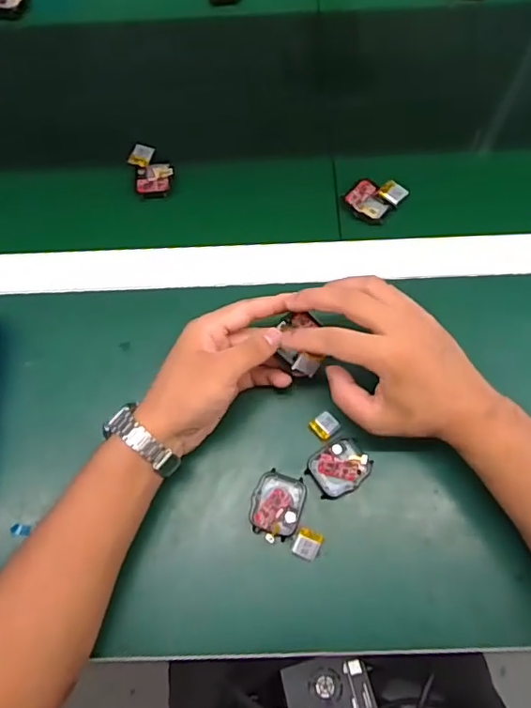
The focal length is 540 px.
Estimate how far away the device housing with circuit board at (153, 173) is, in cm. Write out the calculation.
Opposite edges: (145, 144), (145, 197)
Real span ≈ 5.2 cm
Span in the image = 197 - 144 = 53 px
Distance = focal length · real span / span in the image = 540 · 5.2 / 53 = 53.0 cm
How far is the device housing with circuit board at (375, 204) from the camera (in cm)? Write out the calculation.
Opposite edges: (356, 217), (393, 180)
Real span ≈ 4.9 cm
Span in the image = √((393 - 356)² + (217 - 180)²) = 52 px
Distance = focal length · real span / span in the image = 540 · 4.9 / 52 = 50.9 cm
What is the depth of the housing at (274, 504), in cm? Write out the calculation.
Opposite edges: (284, 475), (266, 537)
Real span ≈ 5.1 cm
Span in the image = √((284 - 266)² + (537 - 475)²) = 65 px
Distance = focal length · real span / span in the image = 540 · 5.1 / 65 = 42.4 cm
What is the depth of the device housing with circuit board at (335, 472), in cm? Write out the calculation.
Opposite edges: (320, 490), (368, 455)
Real span ≈ 4.8 cm
Span in the image = √((368 - 320)² + (490 - 455)²) = 59 px
Distance = focal length · real span / span in the image = 540 · 4.8 / 59 = 43.9 cm
